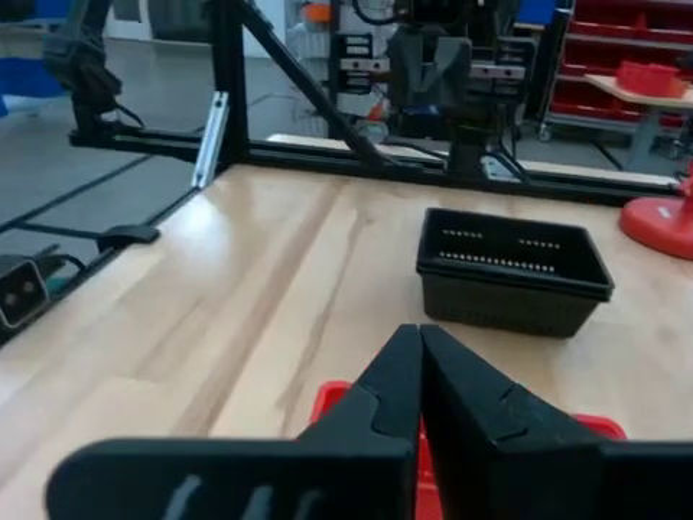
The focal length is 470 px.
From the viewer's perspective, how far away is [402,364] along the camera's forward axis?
0.08m

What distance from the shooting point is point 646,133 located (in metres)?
2.42

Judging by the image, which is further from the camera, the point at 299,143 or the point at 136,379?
the point at 299,143

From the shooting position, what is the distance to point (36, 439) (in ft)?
0.95

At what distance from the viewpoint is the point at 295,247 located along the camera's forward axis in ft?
1.68

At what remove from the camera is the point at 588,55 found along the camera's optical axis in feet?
11.22

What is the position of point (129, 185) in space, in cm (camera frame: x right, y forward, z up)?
(-125.5, 278.9, 43.0)

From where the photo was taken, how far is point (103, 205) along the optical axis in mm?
2534

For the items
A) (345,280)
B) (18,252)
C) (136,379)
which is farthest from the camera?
(18,252)

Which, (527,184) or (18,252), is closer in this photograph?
(527,184)

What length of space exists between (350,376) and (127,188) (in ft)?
9.09

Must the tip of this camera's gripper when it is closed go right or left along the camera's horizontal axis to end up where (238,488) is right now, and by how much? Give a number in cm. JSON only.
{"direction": "left", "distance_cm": 2.5}

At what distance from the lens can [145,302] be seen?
1.360ft

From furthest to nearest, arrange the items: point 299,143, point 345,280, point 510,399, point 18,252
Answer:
point 18,252, point 299,143, point 345,280, point 510,399

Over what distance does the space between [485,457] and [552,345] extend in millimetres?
361

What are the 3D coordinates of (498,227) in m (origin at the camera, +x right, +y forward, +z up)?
(0.148, 0.448, 0.031)

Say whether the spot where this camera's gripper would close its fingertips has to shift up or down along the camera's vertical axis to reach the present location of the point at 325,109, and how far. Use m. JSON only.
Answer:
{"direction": "up", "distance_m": 0.232}

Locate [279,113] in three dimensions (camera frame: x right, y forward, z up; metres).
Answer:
(-0.504, 3.615, 1.114)

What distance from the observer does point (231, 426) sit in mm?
303

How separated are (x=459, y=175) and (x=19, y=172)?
10.249 ft

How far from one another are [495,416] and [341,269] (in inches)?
16.31

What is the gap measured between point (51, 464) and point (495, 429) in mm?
303

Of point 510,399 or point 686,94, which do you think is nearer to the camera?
point 510,399

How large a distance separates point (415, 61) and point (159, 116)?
131.36 inches

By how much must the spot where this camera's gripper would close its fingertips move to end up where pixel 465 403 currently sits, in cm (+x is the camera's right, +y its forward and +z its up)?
(0.1, -4.1, -0.1)

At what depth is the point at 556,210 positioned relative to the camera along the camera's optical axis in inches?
25.20

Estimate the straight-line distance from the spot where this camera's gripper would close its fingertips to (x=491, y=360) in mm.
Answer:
282
